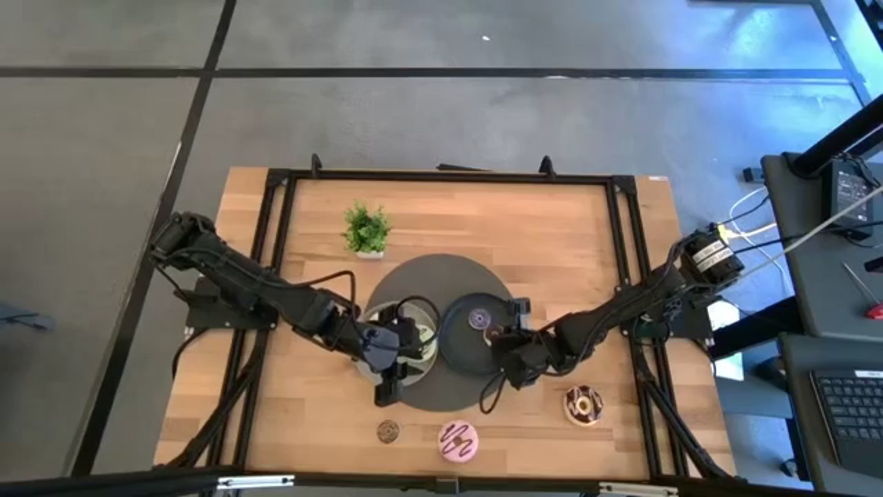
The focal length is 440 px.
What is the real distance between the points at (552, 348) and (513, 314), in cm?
13.7
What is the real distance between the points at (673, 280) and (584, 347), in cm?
18.0
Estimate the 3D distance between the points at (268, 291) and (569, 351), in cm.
50.4
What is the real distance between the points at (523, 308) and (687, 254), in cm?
32.6
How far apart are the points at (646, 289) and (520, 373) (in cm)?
25.4
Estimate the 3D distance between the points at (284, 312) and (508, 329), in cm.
46.5
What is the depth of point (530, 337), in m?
0.856
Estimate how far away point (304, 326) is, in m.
0.657
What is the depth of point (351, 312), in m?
0.684
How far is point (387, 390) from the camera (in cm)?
72.2
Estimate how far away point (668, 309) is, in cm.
88.6
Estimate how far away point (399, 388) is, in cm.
72.3
